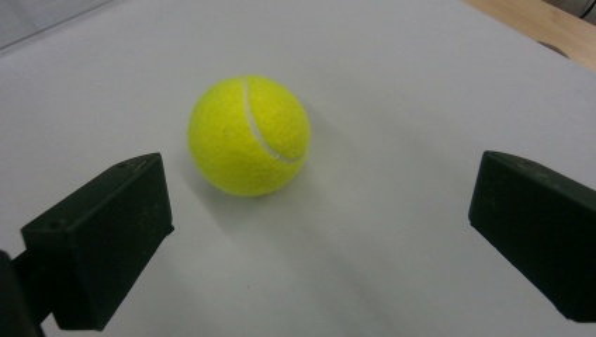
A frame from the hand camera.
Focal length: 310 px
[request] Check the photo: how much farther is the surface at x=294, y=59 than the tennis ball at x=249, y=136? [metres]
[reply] 0.109 m
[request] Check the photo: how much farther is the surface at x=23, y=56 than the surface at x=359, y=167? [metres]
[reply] 0.047 m
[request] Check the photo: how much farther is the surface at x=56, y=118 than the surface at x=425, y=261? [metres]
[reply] 0.048 m
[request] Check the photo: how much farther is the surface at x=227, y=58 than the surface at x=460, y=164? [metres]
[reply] 0.049 m
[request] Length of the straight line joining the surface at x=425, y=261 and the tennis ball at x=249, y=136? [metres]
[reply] 0.120 m
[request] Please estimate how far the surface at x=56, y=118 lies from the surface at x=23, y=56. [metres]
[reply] 0.081 m
